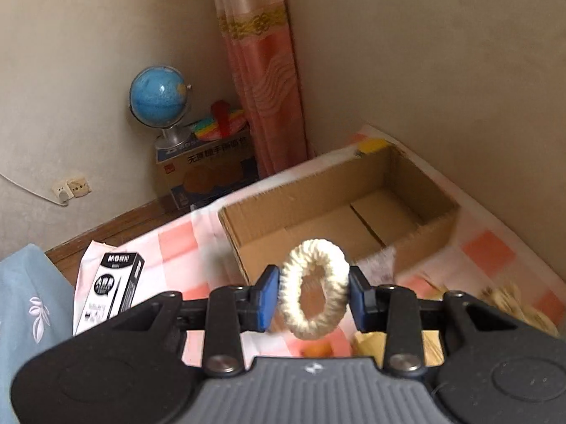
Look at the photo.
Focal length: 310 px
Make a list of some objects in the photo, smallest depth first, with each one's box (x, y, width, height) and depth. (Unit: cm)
1. yellow object: [352, 330, 92, 38], 21.4 cm
2. yellow object: [479, 283, 80, 54], 24.7 cm
3. white and black box: [76, 253, 68, 81], 31.8 cm
4. open cardboard box: [219, 142, 240, 175], 38.4 cm
5. yellow object: [357, 138, 34, 17], 44.7 cm
6. blue globe: [129, 66, 60, 62], 82.7 cm
7. white power plug: [51, 180, 23, 23], 96.4 cm
8. brown cardboard carton: [156, 128, 102, 80], 98.6 cm

